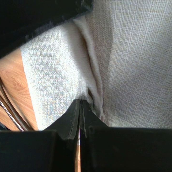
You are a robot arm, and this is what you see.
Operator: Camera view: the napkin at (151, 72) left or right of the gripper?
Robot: Compared with the jaws, the napkin at (151, 72) is off to the right.
